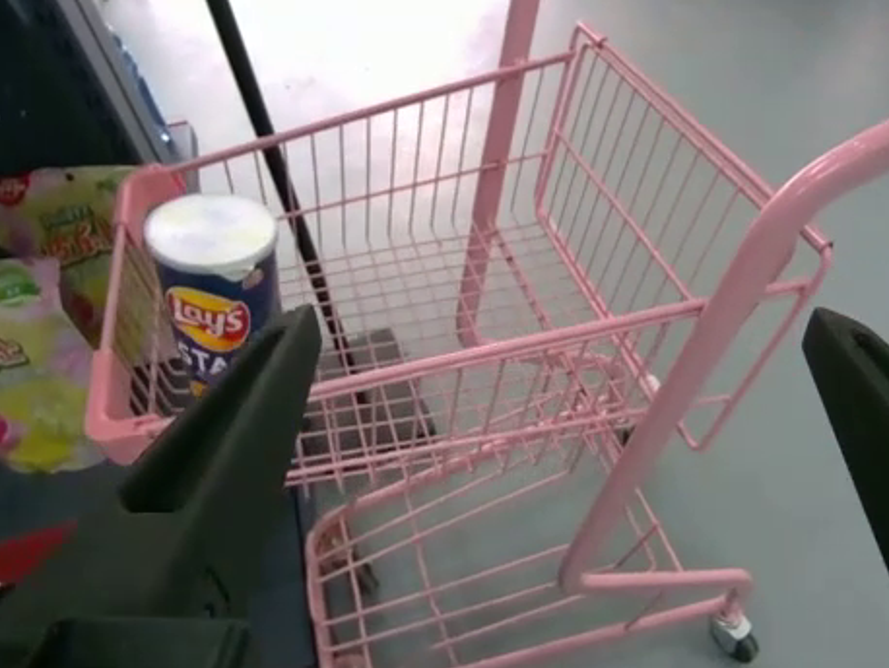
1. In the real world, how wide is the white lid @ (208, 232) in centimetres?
6.9
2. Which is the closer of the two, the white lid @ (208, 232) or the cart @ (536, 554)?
white lid
